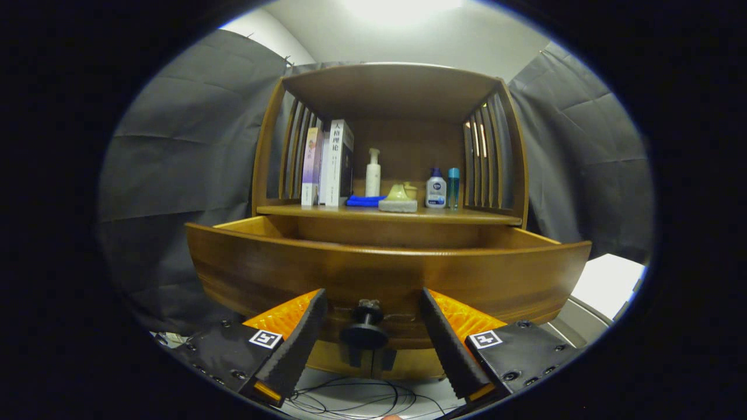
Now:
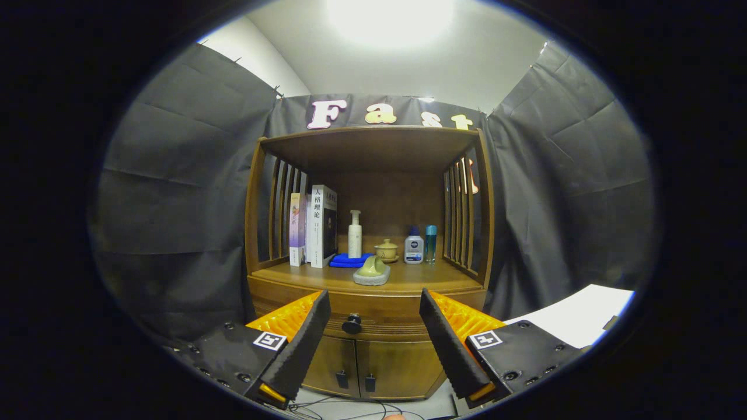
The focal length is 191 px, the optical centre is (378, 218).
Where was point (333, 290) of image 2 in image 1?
[355, 216]
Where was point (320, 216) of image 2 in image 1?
[339, 149]
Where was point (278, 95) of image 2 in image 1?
[288, 64]
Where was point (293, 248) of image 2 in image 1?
[306, 185]
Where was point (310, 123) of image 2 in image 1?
hidden
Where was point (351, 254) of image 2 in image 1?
[369, 193]
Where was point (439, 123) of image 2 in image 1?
hidden
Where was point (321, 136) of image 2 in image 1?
[342, 72]
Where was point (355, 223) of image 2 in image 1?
[373, 162]
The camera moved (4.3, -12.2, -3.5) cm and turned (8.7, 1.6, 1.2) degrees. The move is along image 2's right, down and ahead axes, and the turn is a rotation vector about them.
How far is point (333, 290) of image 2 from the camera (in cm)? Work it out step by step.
Match in image 1: (355, 216)
Lens distortion: too large to triangulate
Estimated depth ≈ 35.5 cm
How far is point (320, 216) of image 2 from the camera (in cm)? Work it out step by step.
Match in image 1: (339, 149)
Lens distortion: too large to triangulate
Estimated depth ≈ 52.3 cm
